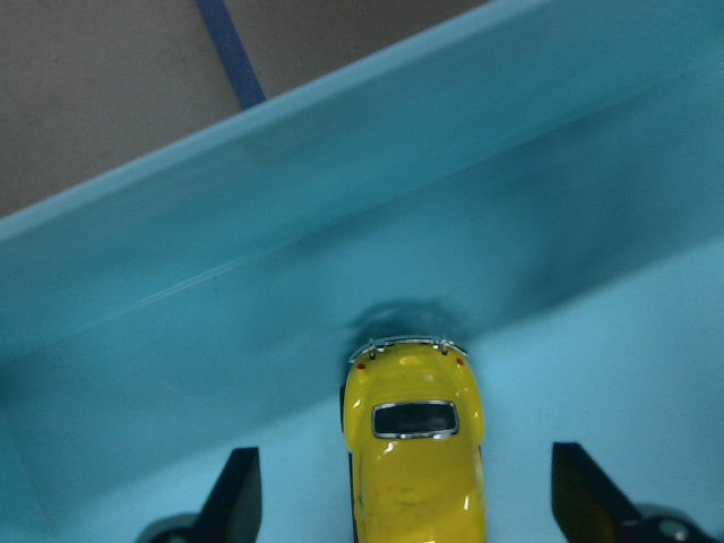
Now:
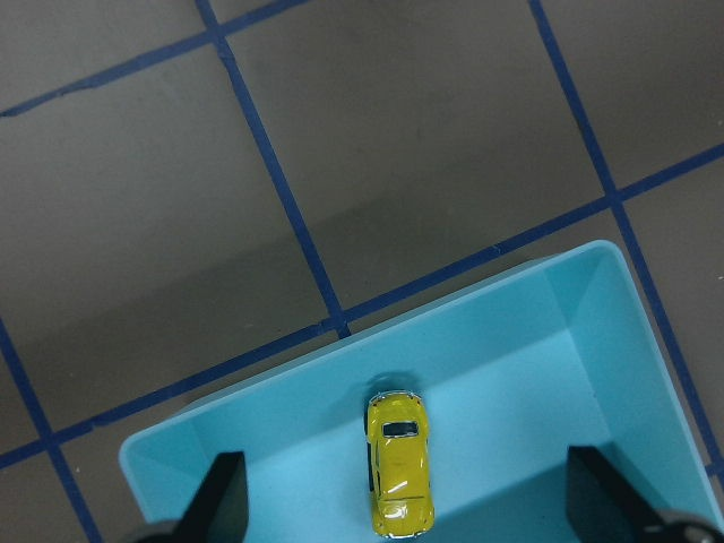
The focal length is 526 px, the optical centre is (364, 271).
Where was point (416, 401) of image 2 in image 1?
[455, 358]
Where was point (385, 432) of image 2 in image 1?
[380, 427]
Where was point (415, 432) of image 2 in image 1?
[452, 427]
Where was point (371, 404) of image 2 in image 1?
[354, 365]
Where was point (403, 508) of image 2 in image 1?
out of view
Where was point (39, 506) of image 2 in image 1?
out of view
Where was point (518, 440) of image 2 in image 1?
[686, 454]
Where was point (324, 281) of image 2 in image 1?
hidden
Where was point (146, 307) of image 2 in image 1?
out of view
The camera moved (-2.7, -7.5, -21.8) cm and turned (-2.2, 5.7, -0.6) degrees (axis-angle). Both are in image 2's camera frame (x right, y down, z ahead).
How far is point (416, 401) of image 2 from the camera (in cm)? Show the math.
Match in image 1: (455, 358)
Lens distortion: small
Corrected for the turn = (455, 358) rotated by (2.2, -5.7, 0.6) degrees = (401, 337)
Shift in y = 337 - 401 = -64 px
Pixels from centre = 337 - 271 = 66 px
Depth = (focal length · move down - pixels from centre · move ahead) / shift = (526 · (-7.5) - 66 · (-21.8)) / (-64) = (-3945 - (-1438.8)) / (-64) = -2506.2 / (-64) = 39.2 cm
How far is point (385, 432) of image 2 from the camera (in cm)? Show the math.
Match in image 1: (380, 427)
Lens distortion: small
Corrected for the turn = (380, 427) rotated by (2.2, -5.7, 0.6) degrees = (326, 405)
Shift in x = 326 - 385 = -59 px
Pixels from centre = 326 - 364 = -38 px
Depth = (focal length · move right - pixels from centre · move ahead) / shift = (526 · (-2.7) - (-38) · (-21.8)) / (-59) = (-1420.2 - 828.4) / (-59) = -2248.6 / (-59) = 38.1 cm
